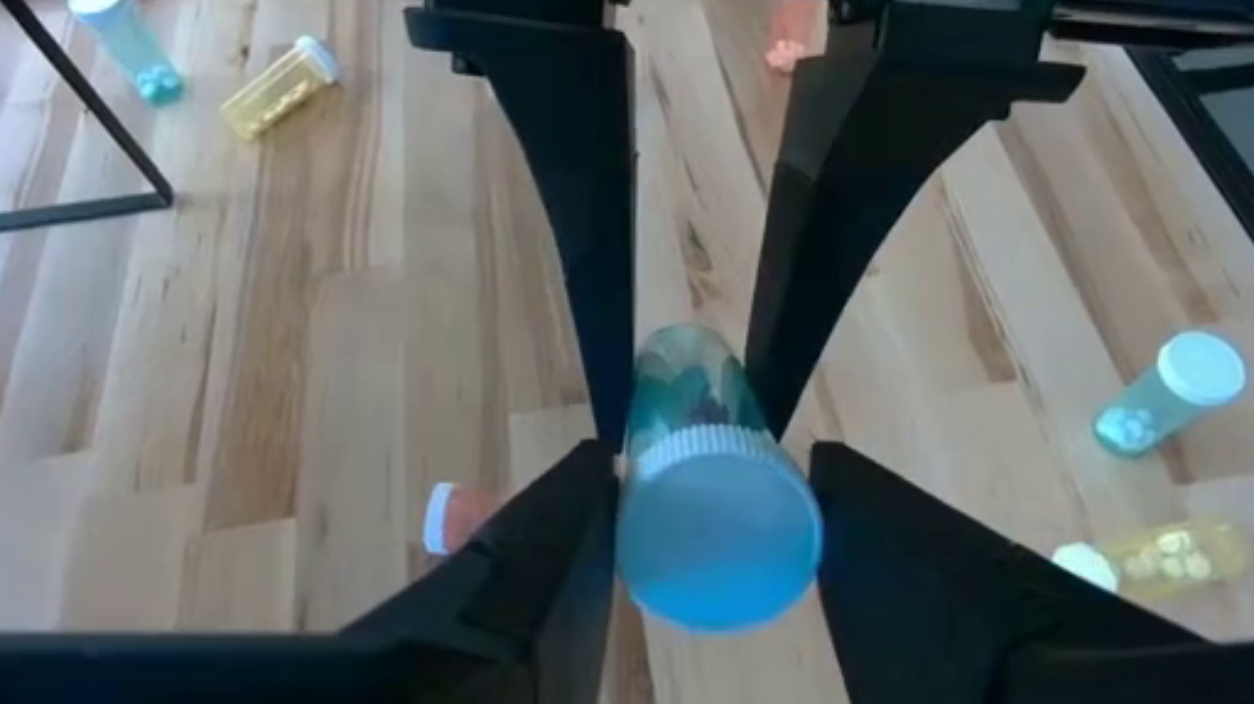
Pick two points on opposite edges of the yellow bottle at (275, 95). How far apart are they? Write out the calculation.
Real span ≈ 6.4 cm
Edges: (237, 129), (328, 51)
Apparent span = sqrt((328 - 237)^2 + (129 - 51)^2) = 120 px
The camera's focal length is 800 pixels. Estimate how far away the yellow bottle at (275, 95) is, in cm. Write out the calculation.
Depth = focal length * real span / apparent span = 800 * 6.4 / 120 = 42.7 cm
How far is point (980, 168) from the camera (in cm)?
40.0
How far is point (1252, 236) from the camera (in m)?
0.377
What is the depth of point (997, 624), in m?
0.062
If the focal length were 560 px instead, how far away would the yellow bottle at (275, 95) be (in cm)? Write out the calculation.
Depth = focal length * real span / apparent span = 560 * 6.4 / 120 = 29.9 cm
